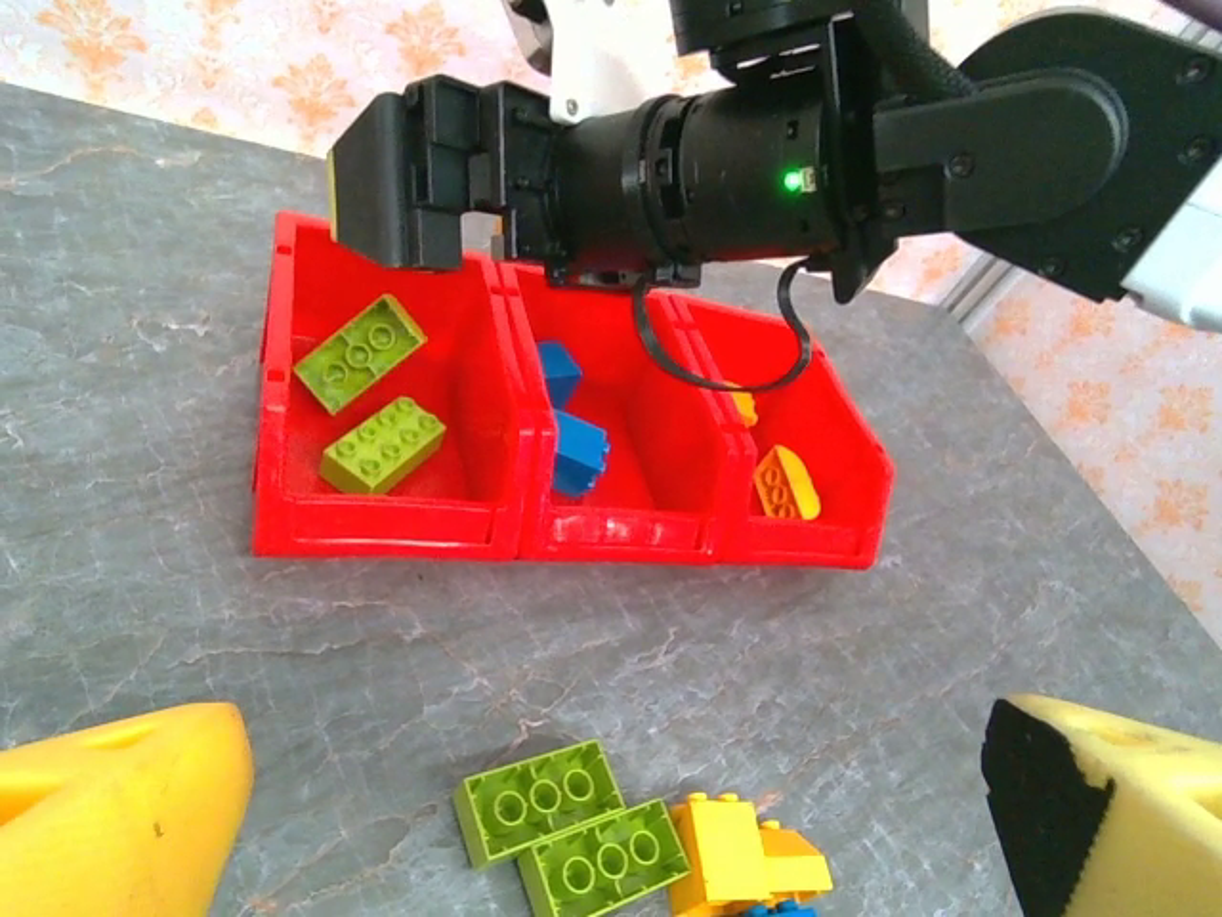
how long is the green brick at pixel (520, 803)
7 centimetres
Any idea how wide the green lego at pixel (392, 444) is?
3 centimetres
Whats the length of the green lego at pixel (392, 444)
7 centimetres
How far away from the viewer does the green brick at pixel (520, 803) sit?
30 centimetres
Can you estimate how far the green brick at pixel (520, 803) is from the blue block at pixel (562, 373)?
26 centimetres
